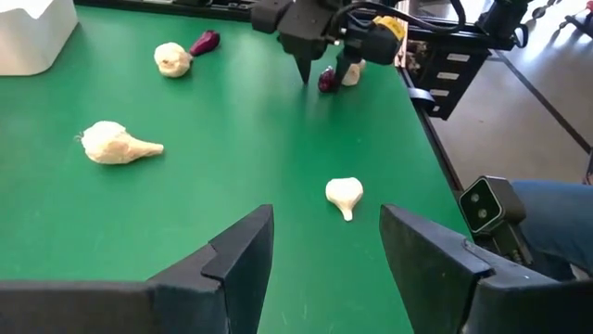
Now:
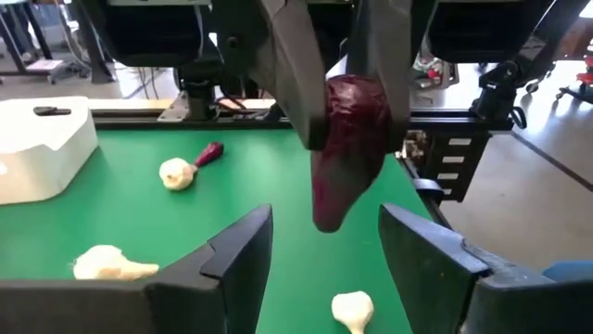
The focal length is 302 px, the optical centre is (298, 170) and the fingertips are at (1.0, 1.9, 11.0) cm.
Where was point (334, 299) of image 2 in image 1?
[328, 183]
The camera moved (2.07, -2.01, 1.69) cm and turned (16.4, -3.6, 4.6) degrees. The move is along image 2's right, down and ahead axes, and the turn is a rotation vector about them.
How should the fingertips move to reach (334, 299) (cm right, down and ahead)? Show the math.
Match in image 1: (328, 183)
Lens distortion: small
With the camera's turn undone = (328, 183) rotated by (-16.4, 3.6, -4.6) degrees = (354, 270)
Parallax in y = 270 - 299 = -29 px
Pixels from centre = 270 - 170 = 100 px
Depth = (focal length * move down - pixels from centre * move ahead) / parallax = (302 * (-2.01) - 100 * 1.69) / (-29) = (-607.02 - 169) / (-29) = -776.02 / (-29) = 26.8 cm
Right of the camera = (x - centre x) * depth / focal length = (334 - 298) * 26.8 / 302 = 3.2 cm
Down from the camera = (y - centre y) * depth / focal length = (299 - 170) * 26.8 / 302 = 11.4 cm
Offset = (right, down, depth) - fingertips = (3.2, 11.4, 26.8) - (1.0, 1.9, 11.0) = (2.2, 9.5, 15.8) cm
Between the fingers? no
